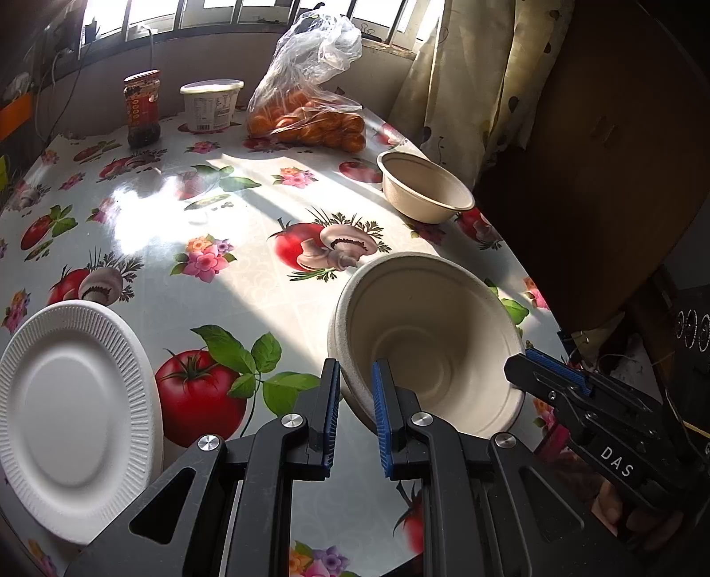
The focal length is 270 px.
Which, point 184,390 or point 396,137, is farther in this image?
point 396,137

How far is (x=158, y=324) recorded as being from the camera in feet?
0.546

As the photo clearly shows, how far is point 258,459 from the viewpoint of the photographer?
0.061 m

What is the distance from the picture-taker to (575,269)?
0.723 meters

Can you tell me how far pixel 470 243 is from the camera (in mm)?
333

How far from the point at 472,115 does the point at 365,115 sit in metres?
0.242

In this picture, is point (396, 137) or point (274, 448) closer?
point (274, 448)

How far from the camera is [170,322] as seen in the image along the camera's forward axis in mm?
170

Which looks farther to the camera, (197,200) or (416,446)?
(197,200)

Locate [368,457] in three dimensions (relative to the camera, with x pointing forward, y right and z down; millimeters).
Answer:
(153, 10, 102)

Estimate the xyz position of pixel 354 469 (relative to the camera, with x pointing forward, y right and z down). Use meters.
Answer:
(0.146, 0.001, 0.107)

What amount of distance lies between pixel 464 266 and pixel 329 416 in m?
0.265

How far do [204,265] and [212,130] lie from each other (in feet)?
1.126

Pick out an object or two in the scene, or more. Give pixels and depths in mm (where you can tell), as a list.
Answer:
- beige paper bowl (433, 342): 201 mm
- dark jar (142, 109)
- white paper plate (73, 413)
- white tub (211, 104): 328 mm
- curtain (471, 76)

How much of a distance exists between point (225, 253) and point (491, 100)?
614 millimetres

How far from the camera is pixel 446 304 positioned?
19.5cm

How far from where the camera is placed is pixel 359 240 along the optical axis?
274 mm

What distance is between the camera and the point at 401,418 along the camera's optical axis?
0.265ft
